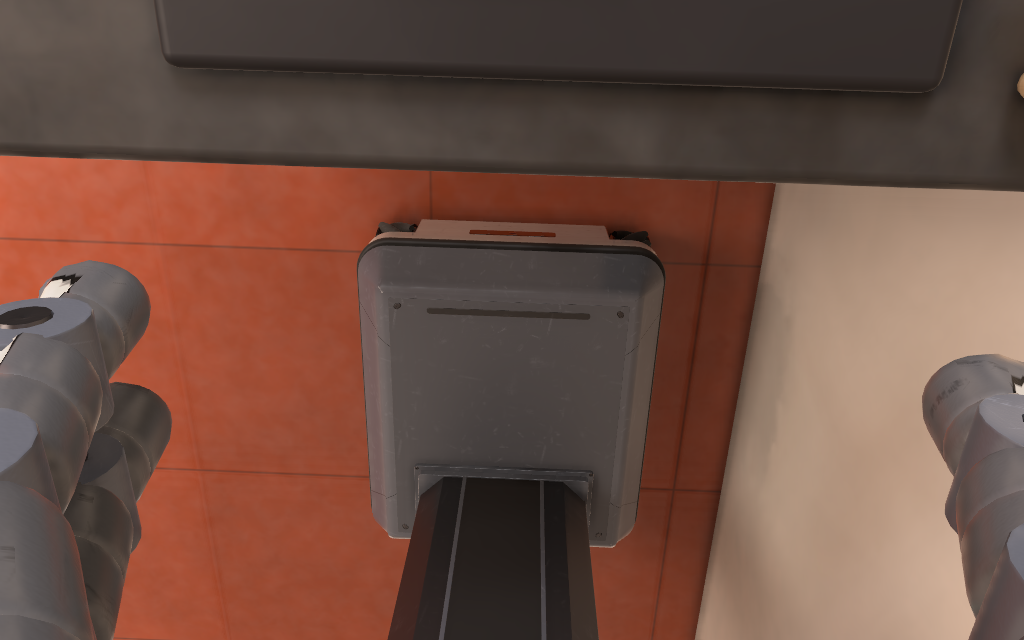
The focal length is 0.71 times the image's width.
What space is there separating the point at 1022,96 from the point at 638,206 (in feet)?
3.067

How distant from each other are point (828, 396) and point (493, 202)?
63.0cm

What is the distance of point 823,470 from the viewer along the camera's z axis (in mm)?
1021

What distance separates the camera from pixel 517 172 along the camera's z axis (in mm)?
387

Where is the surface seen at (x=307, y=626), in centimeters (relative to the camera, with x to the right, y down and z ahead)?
(-48.1, 72.1, 171.8)

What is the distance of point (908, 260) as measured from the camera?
2.677 feet

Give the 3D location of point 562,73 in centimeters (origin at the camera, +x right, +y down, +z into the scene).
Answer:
(2.4, -11.9, 35.2)

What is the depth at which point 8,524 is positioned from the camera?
0.062 meters

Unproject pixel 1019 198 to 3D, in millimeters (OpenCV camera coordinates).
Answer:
(442, -106, 636)

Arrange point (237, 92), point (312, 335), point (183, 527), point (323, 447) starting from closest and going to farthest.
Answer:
point (237, 92)
point (312, 335)
point (323, 447)
point (183, 527)

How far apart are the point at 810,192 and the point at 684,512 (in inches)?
29.68

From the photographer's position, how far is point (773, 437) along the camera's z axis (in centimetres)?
122.6

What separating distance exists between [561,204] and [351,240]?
1.264ft

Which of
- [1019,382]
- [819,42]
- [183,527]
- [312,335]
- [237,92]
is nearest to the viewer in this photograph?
[1019,382]

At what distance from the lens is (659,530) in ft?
5.162

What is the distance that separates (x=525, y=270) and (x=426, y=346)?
191mm

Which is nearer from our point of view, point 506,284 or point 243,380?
point 506,284

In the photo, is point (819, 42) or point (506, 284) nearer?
point (819, 42)

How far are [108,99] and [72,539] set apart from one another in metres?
0.372

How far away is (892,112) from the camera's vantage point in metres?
0.365

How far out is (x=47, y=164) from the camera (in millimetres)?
1286

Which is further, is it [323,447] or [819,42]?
[323,447]

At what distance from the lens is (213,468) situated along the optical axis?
60.68 inches
